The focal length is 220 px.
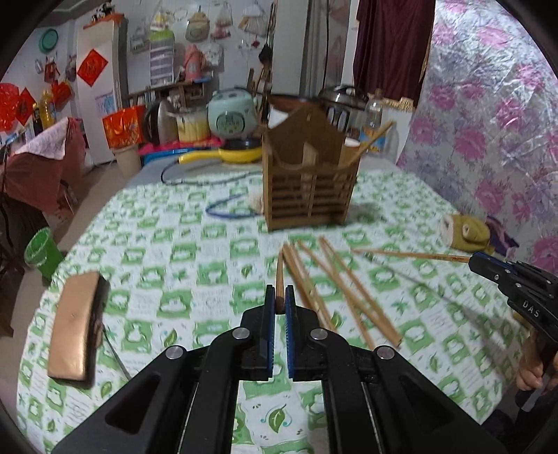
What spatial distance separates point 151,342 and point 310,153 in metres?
0.333

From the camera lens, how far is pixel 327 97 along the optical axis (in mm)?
826

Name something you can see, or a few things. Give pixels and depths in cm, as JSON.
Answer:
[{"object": "wooden holder", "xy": [310, 188], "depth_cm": 32.6}, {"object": "green-patterned tablecloth", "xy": [216, 251], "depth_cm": 31.2}]

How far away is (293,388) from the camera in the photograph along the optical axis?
0.167 meters

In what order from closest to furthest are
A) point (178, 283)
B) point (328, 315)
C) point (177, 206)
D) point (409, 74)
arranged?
point (328, 315)
point (178, 283)
point (177, 206)
point (409, 74)

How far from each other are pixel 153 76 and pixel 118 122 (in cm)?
55.1

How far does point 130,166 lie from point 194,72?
1025 mm

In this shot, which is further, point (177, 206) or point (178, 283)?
point (177, 206)

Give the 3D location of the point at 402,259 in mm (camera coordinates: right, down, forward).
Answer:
(202, 35, 313)

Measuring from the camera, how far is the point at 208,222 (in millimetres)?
365

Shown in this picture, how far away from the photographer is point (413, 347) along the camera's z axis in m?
0.196

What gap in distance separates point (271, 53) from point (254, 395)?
2.501 metres

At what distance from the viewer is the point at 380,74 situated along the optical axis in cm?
74.0

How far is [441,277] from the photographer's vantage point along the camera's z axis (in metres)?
0.279

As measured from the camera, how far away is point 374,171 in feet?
2.015

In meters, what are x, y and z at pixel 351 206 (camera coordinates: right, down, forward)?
(0.150, -0.066, 0.435)

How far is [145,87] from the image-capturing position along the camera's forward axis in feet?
5.170
